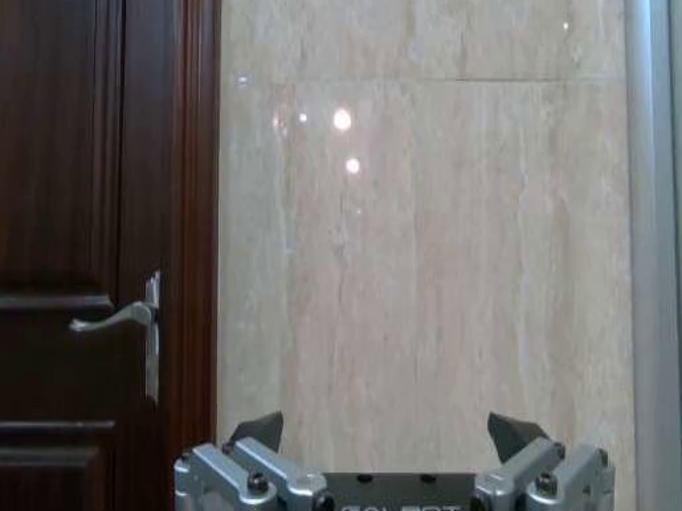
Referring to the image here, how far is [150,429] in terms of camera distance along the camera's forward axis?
62.8 cm

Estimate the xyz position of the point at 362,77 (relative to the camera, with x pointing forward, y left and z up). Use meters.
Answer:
(0.545, -0.028, 0.167)

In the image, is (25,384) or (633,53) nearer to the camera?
(633,53)

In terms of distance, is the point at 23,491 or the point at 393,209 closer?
the point at 393,209

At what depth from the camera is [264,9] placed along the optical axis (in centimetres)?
56.0

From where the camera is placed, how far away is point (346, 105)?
1.783ft

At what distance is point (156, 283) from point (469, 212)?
0.45 metres

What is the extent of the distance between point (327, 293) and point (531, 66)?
1.091ft

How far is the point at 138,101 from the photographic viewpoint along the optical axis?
666 mm

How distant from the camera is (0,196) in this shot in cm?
67.2

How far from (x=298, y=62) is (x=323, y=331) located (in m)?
0.26

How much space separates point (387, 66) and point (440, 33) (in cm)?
7.4

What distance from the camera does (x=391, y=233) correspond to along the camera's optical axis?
52.8cm

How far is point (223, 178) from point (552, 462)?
48.0 centimetres

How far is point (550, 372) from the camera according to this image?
1.640 feet

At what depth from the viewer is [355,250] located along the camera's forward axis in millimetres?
529

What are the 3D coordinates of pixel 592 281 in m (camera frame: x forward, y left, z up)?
(0.505, -0.309, -0.024)

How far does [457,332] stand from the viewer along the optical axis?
0.51 m

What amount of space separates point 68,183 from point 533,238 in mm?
666

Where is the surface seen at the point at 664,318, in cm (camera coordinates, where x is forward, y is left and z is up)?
(46.1, -36.9, -5.3)

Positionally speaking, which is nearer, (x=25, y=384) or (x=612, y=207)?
(x=612, y=207)
